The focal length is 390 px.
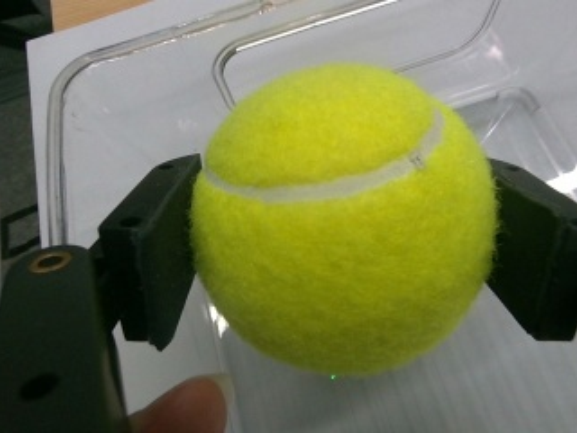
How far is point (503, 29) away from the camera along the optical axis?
170mm

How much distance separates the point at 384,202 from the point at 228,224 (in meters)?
0.032

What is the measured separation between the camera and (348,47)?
0.572 feet

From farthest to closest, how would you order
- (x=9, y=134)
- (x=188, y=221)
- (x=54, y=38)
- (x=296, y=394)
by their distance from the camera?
(x=9, y=134), (x=54, y=38), (x=296, y=394), (x=188, y=221)

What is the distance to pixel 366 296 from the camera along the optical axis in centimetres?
7.2

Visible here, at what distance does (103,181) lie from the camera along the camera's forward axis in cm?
18.0

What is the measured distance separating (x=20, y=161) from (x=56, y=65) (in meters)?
1.031

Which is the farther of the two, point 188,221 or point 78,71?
point 78,71

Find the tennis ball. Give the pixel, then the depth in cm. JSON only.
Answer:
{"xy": [341, 217], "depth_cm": 6.9}

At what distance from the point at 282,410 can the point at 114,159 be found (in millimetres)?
130

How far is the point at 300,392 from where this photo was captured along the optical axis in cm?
13.3

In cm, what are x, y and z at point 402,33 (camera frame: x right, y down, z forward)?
(5.2, -8.3, 17.4)

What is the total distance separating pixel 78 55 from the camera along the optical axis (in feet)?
0.680

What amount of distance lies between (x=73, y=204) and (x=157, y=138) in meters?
0.047

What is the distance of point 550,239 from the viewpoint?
76mm

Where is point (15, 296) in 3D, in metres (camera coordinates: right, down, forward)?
(-0.045, 0.013, 0.067)

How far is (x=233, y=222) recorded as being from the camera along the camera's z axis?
0.260ft

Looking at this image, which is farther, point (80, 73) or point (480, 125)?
point (80, 73)
